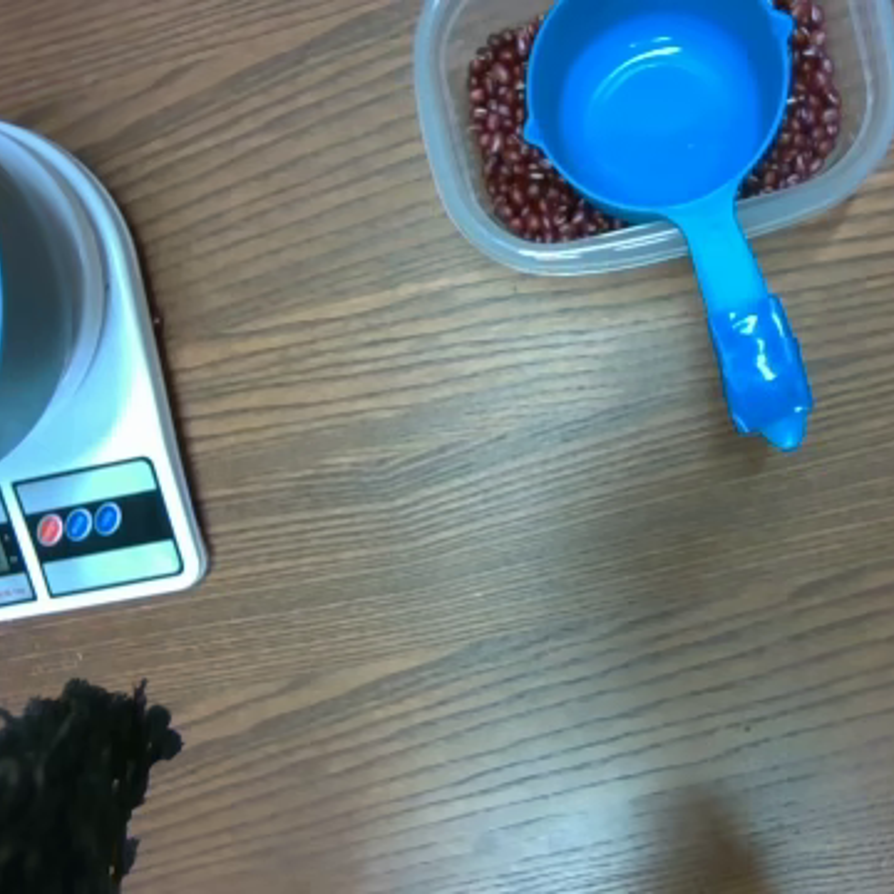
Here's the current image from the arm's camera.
How far should the end effector advance along its axis to be level with the scale at (65,535)?
9.2 inches.

Sideways, where's the bowl at (865,145) compared to the fingertips?
Right by 4.2 inches.

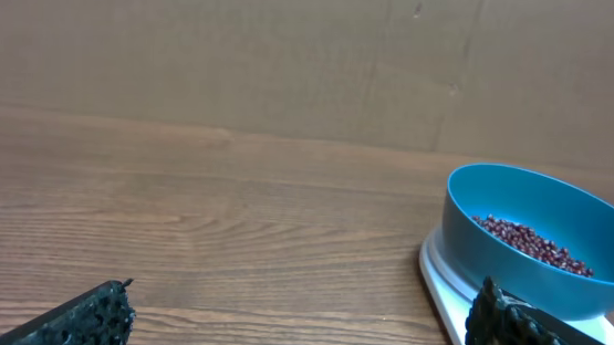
How far should the end effector advance along its axis to be level with the bright-blue bowl at (508,191)?
10.6 inches.

Sideways, where's the bright-blue bowl at (508,191) compared to the fingertips?
Right by 8.6 inches.

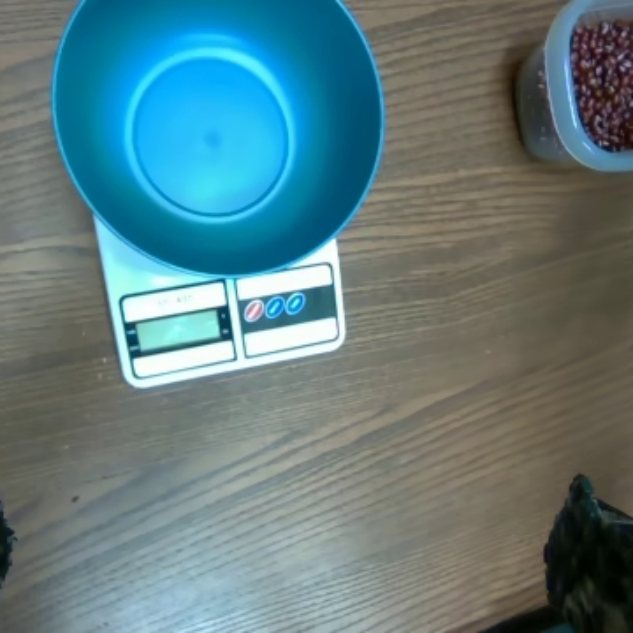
How far should the end effector advance along its axis to be level with the blue bowl at (218,95)?
11.8 inches.

Sideways, where's the blue bowl at (218,95) compared to the fingertips?
Left by 1.7 inches.

